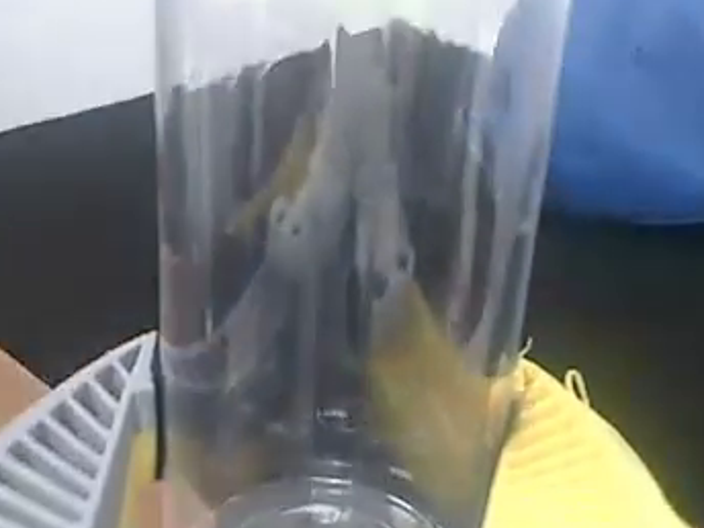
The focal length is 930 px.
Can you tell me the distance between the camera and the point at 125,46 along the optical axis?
36.98 inches

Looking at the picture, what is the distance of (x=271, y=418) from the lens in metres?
0.107

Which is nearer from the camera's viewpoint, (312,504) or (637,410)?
(312,504)

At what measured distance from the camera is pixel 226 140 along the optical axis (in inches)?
3.81

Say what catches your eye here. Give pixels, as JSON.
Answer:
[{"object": "clear plastic bottle", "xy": [344, 234]}]

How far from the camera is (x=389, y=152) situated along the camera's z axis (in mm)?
94

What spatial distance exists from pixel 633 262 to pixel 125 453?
40.5cm

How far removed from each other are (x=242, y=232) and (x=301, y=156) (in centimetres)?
1.1

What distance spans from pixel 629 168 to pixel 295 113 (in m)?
0.439

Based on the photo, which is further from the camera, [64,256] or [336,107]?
[64,256]

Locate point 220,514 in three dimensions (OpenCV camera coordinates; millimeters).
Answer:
(-16, 30, 113)

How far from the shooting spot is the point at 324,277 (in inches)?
3.91

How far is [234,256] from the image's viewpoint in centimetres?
10.1

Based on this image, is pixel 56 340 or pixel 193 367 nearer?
pixel 193 367

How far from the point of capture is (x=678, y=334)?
42.2cm

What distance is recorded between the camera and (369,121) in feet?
0.305

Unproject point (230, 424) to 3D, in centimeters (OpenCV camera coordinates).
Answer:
(-1.4, 1.9, 10.9)

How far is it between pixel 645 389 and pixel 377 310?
1.008 feet
